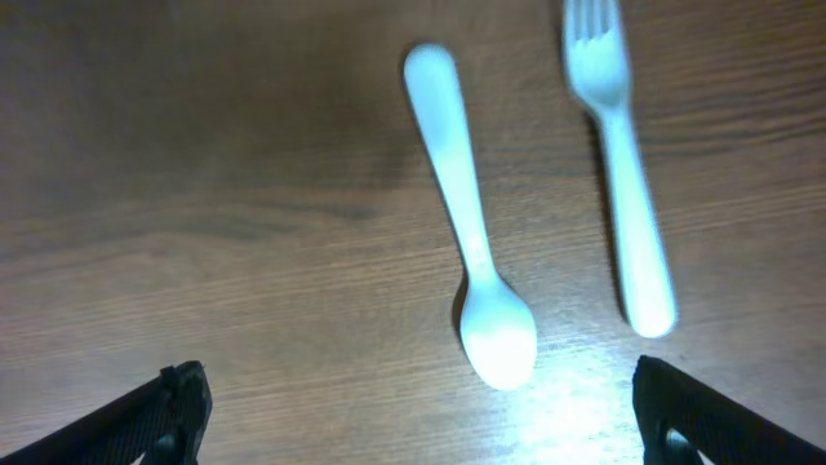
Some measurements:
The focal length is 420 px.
lateral/vertical alignment correction for the white fork
right by 8.2 cm, up by 6.2 cm

In gripper-forward terms, how far away is the white spoon at (497, 330) from the tips?
7.9 cm

From the jaws, how far left or right is the white spoon at (497, 330)?
right by 3.9 cm

What's the camera depth reading for the white fork?
18.2 cm

